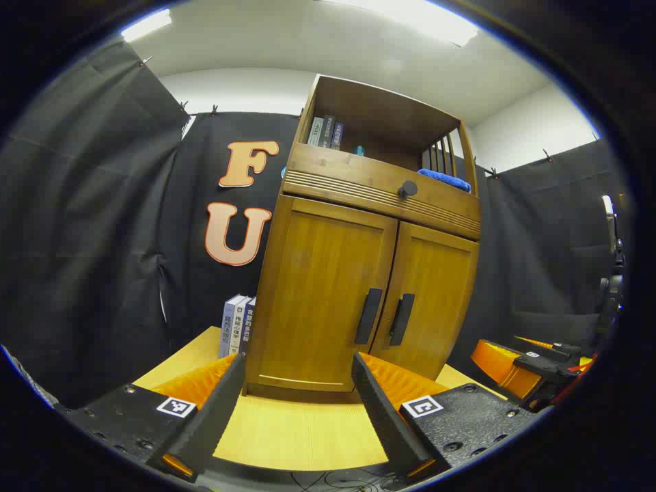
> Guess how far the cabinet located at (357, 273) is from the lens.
0.451m
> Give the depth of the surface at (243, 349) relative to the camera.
0.598m
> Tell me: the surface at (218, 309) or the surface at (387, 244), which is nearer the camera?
the surface at (387, 244)
